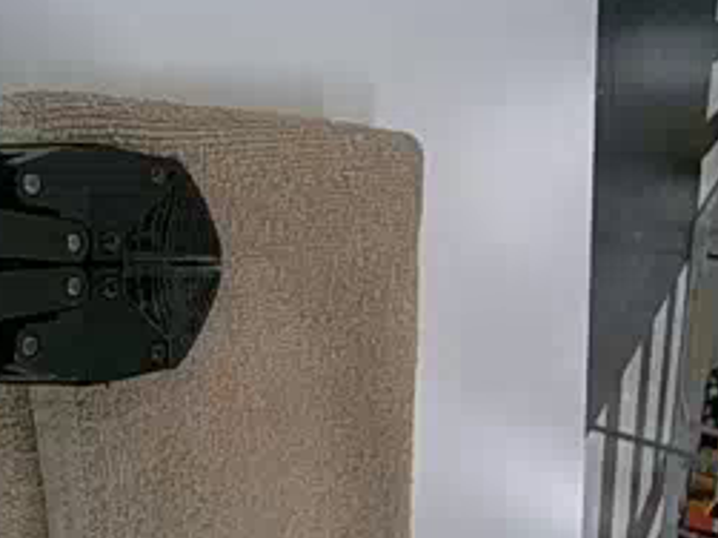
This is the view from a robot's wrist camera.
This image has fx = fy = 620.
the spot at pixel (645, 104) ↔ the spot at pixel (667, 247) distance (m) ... 1.66
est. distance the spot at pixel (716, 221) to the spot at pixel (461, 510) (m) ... 7.64
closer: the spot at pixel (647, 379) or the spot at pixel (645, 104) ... spot at pixel (645, 104)
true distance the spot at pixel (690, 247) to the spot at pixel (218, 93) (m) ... 6.63
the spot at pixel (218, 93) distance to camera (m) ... 0.23
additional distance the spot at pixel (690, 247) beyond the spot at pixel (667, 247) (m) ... 0.91
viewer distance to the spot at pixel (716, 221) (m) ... 6.83
